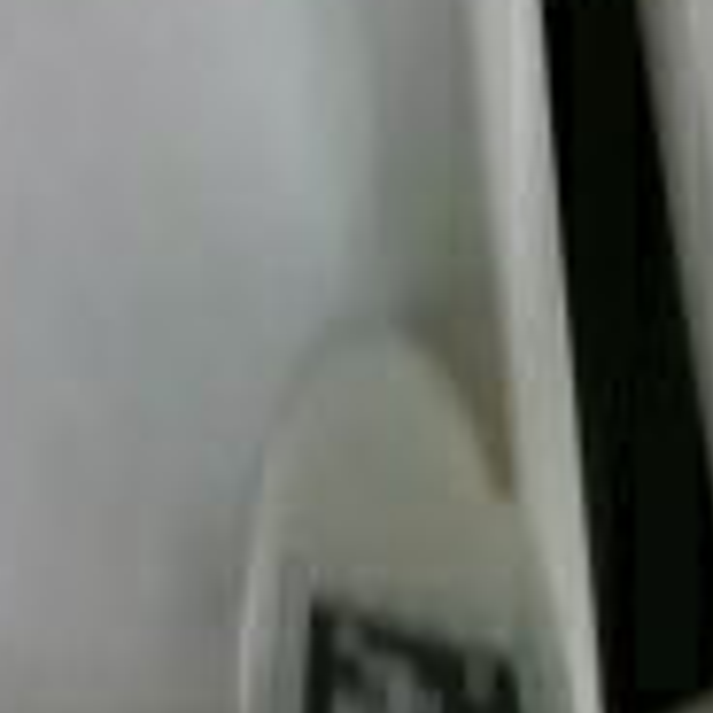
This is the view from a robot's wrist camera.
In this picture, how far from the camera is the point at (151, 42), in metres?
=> 0.161
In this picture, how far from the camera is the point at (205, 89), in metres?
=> 0.162
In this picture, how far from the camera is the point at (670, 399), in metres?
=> 0.170
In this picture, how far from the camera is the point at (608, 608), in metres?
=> 0.175
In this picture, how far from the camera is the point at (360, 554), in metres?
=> 0.128
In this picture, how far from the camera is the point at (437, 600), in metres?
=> 0.125
